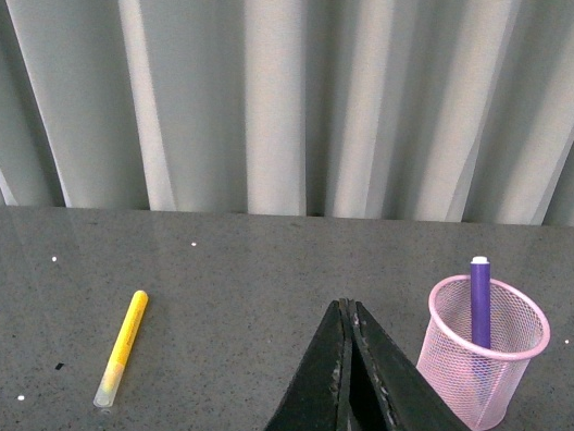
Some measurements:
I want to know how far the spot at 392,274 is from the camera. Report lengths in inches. approx. 20.7 in
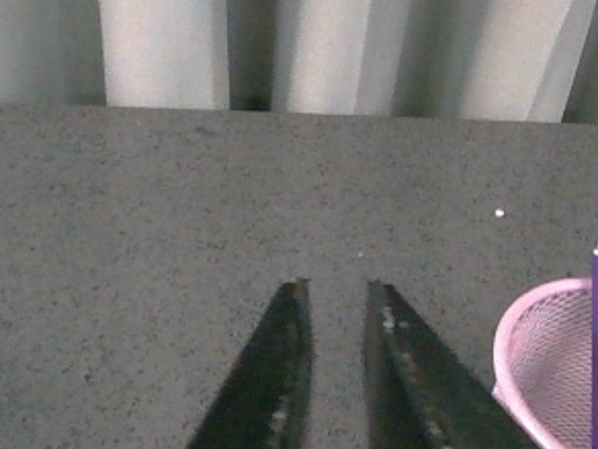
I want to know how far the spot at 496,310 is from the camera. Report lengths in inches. approx. 17.1 in
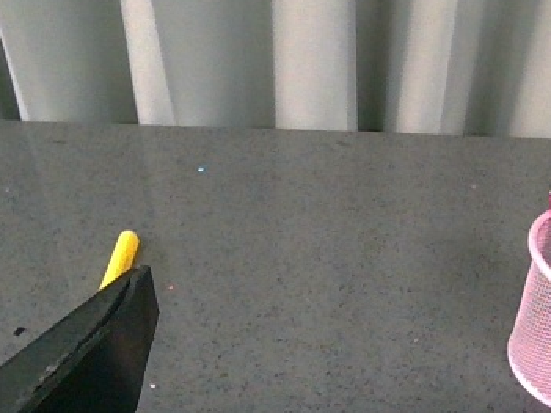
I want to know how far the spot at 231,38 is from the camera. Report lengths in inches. approx. 24.9 in
